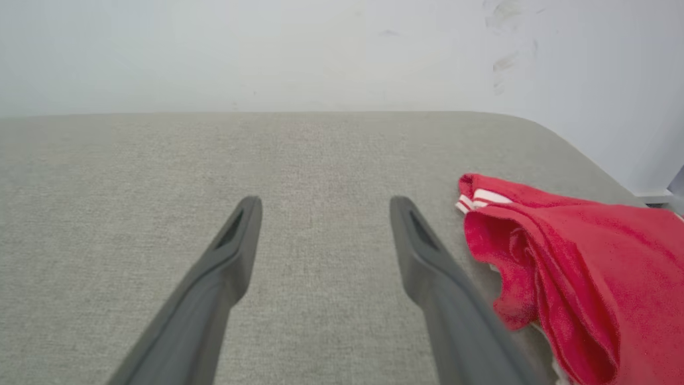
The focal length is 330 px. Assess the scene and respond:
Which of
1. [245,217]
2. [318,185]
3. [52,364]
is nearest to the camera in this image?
[245,217]

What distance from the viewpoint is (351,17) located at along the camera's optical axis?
0.526 m

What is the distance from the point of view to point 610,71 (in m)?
0.597

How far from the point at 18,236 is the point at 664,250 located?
0.414 metres

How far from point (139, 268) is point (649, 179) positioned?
1000mm

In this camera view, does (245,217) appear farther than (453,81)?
No

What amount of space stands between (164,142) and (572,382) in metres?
0.379

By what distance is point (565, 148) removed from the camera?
1.232ft

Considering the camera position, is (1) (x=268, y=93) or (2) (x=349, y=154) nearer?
(2) (x=349, y=154)

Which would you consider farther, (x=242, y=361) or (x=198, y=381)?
(x=242, y=361)

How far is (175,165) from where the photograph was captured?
11.74 inches

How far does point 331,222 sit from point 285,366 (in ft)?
0.349

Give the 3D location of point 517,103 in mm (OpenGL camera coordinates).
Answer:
(333, 171, -631)

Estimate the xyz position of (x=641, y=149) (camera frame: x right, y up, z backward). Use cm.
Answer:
(63.7, 9.2, -70.4)

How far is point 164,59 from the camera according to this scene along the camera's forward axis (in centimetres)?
53.4

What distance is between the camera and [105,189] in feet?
0.867

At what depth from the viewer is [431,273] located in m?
0.082

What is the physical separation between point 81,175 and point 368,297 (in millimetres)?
277

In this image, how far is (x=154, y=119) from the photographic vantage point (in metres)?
0.396

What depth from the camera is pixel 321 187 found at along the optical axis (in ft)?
0.920

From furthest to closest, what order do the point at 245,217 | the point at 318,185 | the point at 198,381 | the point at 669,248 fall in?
the point at 318,185
the point at 669,248
the point at 245,217
the point at 198,381

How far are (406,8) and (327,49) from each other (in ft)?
0.466

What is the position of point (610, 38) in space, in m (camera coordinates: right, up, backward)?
(0.460, 0.264, -0.562)
